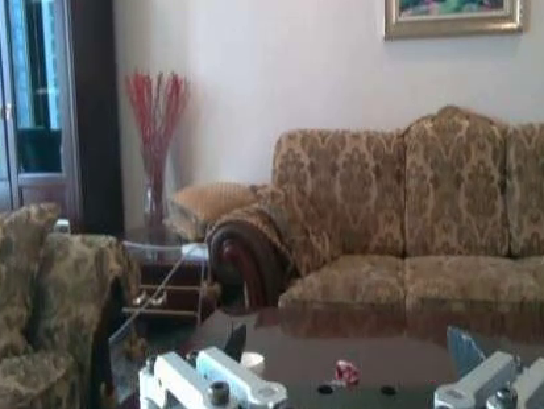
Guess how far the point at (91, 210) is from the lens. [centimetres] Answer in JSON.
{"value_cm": 271.8}

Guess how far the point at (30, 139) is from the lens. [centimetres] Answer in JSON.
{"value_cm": 272.4}

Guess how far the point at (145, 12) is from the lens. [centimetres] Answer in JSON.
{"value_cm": 286.5}

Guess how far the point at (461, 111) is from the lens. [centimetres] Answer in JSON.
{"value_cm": 229.4}

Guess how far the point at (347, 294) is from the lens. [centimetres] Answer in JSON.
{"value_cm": 170.5}

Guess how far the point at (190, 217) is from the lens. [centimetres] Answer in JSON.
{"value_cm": 229.0}

